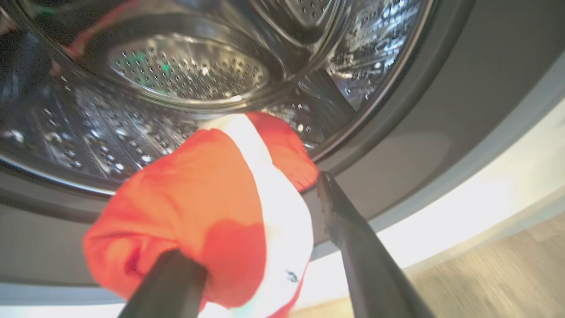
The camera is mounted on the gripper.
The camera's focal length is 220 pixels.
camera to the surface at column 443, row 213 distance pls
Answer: Approximately 150 mm.
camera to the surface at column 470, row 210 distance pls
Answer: Approximately 153 mm.
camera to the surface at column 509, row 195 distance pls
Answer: Approximately 141 mm.
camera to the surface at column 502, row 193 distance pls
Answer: Approximately 140 mm.
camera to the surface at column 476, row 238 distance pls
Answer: Approximately 174 mm.
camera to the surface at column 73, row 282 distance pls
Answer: Approximately 137 mm.
